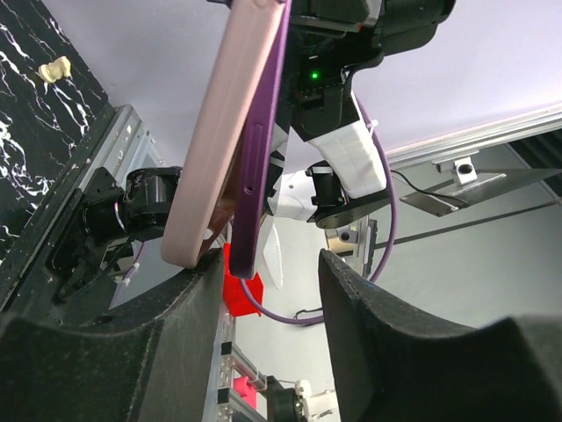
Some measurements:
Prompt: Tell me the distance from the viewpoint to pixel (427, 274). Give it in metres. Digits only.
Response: 2.77

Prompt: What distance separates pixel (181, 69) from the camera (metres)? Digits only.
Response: 0.62

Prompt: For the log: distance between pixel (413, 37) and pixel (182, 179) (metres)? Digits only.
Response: 0.24

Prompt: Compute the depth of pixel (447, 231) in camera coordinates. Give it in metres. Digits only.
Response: 2.95

